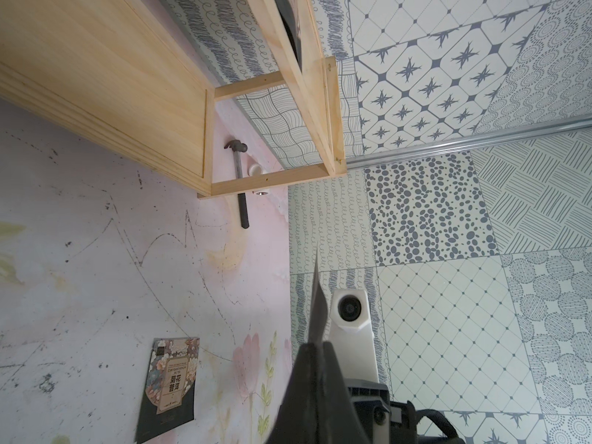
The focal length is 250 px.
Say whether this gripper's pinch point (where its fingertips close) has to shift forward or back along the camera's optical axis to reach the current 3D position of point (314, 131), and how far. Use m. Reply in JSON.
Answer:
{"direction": "forward", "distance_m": 0.138}

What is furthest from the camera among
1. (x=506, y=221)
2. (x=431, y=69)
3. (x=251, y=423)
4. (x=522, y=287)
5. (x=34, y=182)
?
(x=506, y=221)

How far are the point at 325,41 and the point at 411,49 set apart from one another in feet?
0.574

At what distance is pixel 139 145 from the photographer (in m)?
0.279

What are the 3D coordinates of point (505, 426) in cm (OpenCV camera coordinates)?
(50.4, 46.0, 57.0)

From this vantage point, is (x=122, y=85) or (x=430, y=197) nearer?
(x=122, y=85)

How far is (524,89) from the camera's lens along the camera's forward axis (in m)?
0.566

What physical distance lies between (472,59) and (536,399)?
2.459ft

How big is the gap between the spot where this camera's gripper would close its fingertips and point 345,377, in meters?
0.141

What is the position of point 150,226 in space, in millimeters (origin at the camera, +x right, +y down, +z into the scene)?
(-170, 4, 308)

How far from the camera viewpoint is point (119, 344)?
26.1 cm

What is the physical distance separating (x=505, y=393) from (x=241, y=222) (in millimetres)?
743

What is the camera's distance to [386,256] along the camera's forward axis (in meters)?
0.755

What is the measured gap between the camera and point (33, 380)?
0.200 metres

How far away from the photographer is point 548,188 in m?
0.653

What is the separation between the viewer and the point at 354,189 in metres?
0.847

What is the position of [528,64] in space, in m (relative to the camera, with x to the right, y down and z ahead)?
(0.509, -0.323, 0.498)

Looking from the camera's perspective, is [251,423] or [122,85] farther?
[251,423]

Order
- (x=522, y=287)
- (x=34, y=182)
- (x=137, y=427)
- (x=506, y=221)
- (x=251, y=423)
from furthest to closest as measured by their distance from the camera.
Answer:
(x=506, y=221) → (x=522, y=287) → (x=251, y=423) → (x=137, y=427) → (x=34, y=182)

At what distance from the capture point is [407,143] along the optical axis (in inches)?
30.41

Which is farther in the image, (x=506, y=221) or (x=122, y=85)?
(x=506, y=221)

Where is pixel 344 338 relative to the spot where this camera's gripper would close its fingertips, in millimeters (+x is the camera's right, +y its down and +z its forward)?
(36, 48, 123)

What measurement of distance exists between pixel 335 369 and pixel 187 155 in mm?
342

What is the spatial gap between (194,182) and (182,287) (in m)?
0.134

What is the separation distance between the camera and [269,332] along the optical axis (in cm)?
58.5

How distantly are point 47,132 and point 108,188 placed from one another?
0.061 metres

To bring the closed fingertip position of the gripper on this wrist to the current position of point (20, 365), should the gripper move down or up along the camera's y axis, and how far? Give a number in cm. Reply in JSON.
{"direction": "down", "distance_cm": 4.7}
